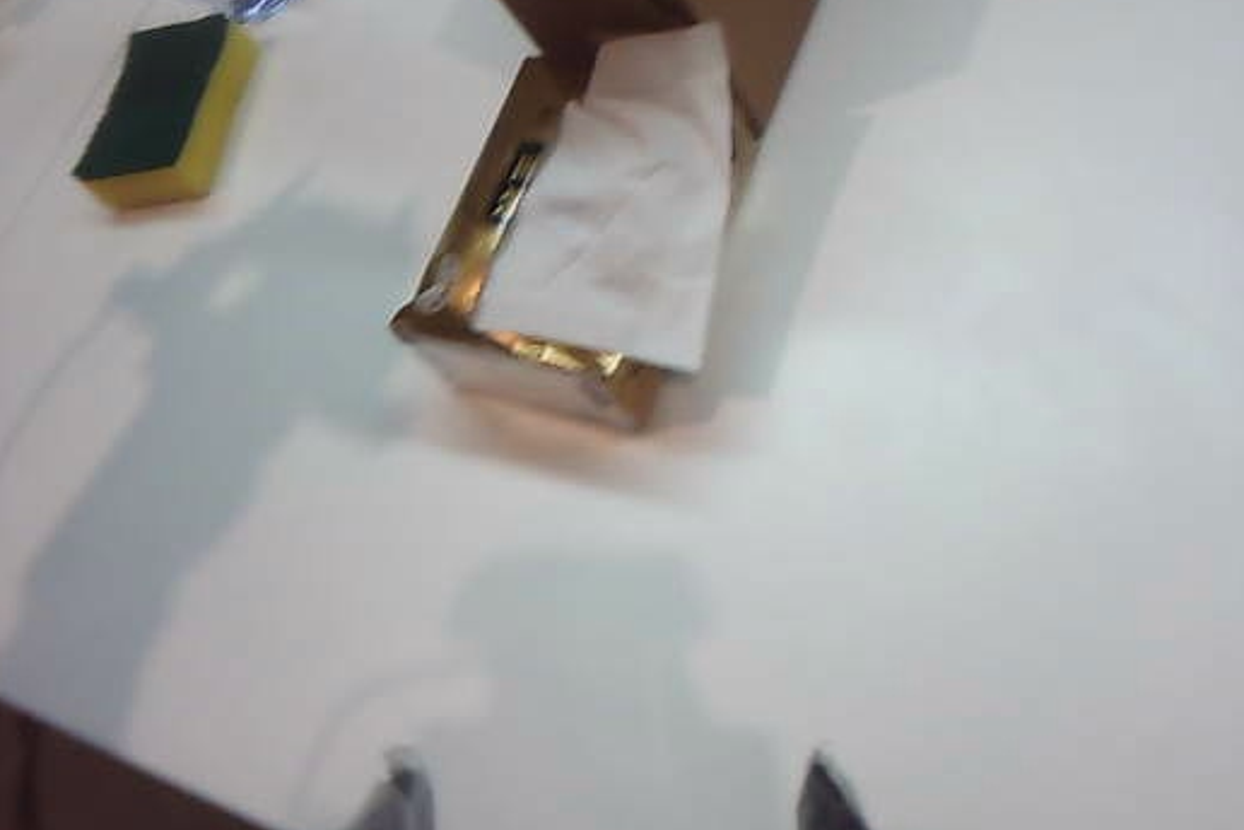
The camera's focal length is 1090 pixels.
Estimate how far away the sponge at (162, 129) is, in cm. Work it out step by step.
True span ≈ 11.5 cm
Edges: (130, 206), (211, 18)
Span in pixels = sqrt((211 - 130)^2 + (206 - 18)^2) = 205 px
Distance = focal length * true span / span in pixels = 1090 * 11.5 / 205 = 61.1 cm
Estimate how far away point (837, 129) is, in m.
0.470
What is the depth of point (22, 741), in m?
1.585
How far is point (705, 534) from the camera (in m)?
0.409
